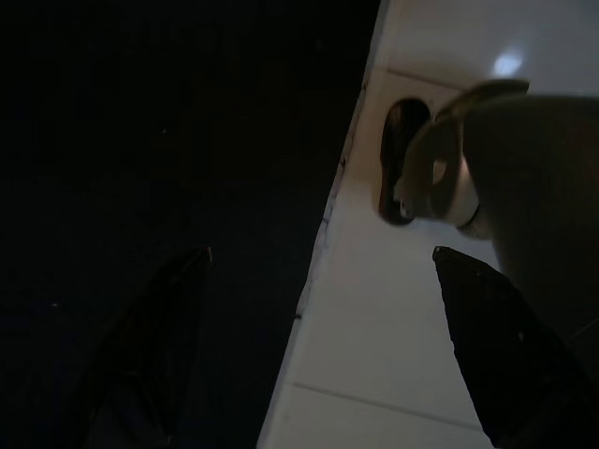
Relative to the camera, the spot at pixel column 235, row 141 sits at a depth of 22.4 in.
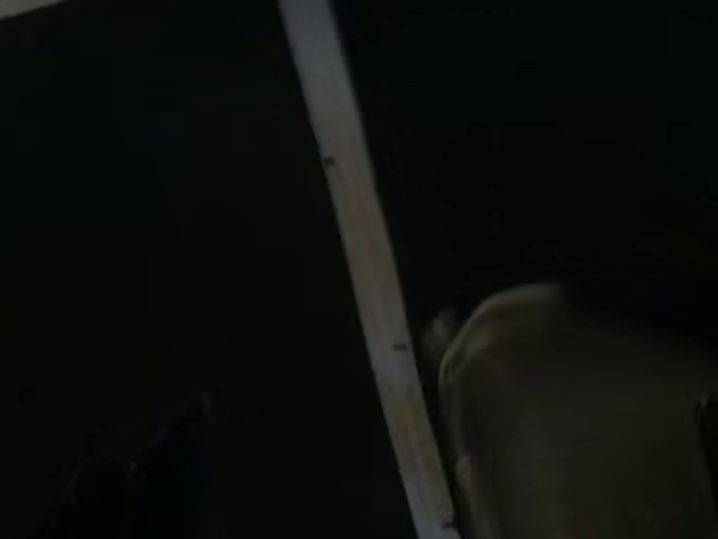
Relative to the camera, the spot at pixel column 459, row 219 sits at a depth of 7.9 in.
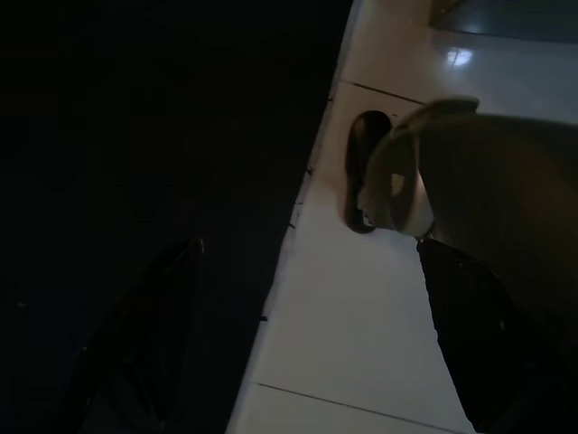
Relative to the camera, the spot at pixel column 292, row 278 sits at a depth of 24.6 in.
